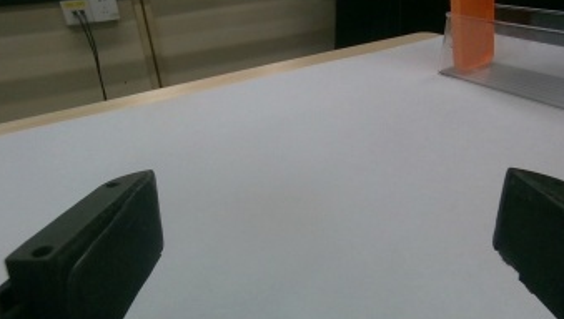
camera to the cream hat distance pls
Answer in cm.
I can't find the cream hat in this picture.
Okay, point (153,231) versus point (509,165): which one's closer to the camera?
Looks like point (153,231).
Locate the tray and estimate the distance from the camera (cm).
(553,87), 35.8 cm
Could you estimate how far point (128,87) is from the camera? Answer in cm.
It's 141.6 cm away.
